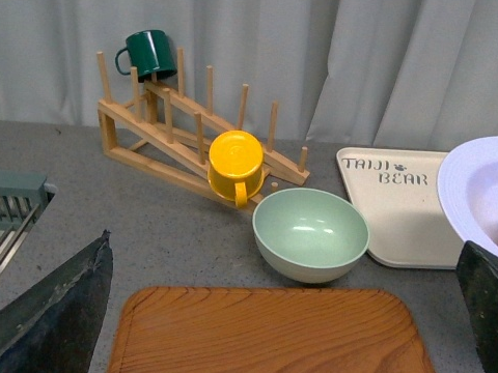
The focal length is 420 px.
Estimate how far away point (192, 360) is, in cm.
38.2
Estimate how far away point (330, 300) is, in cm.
45.0
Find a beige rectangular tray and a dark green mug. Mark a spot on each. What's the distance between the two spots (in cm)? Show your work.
Beige rectangular tray: pixel (399, 207), depth ≈ 61.7 cm
Dark green mug: pixel (151, 51), depth ≈ 65.8 cm
Difference in the image plane ≈ 45.2 cm
Depth difference = 65.8 − 61.7 = 4.1 cm
Distance = √(difference in the image plane² + depth difference²) = √(45.2² + 4.1²) = 45.4 cm
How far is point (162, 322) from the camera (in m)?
0.412
